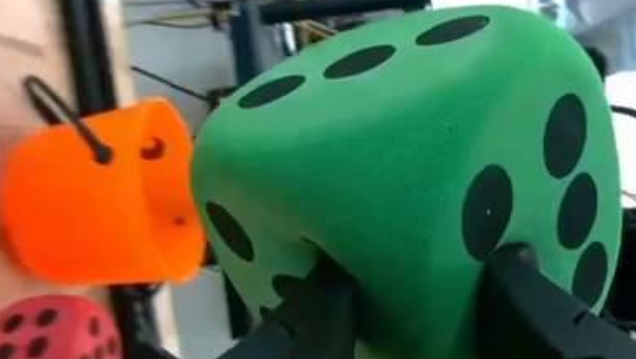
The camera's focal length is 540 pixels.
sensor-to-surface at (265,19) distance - 122.4cm
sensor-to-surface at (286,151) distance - 9.8cm
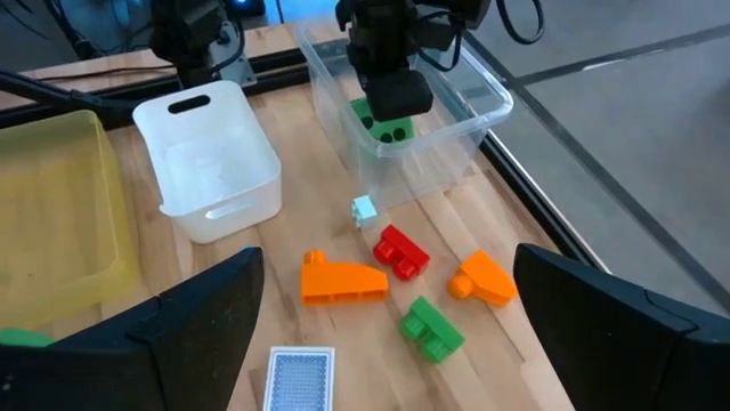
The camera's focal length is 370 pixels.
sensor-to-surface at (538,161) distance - 174.2cm
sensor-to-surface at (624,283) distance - 7.8cm
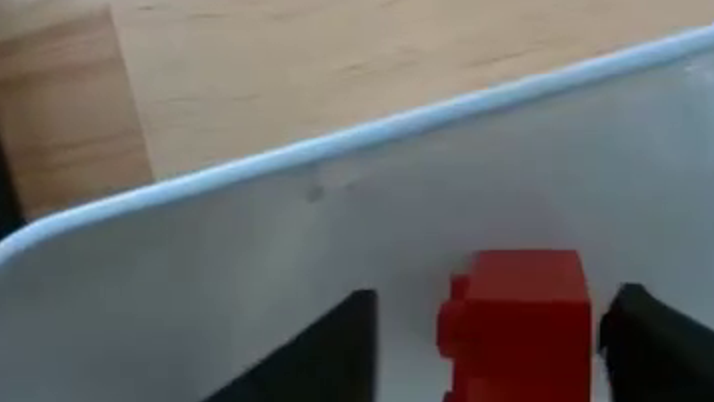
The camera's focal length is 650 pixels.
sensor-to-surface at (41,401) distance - 13.9cm
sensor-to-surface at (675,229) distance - 11.9cm
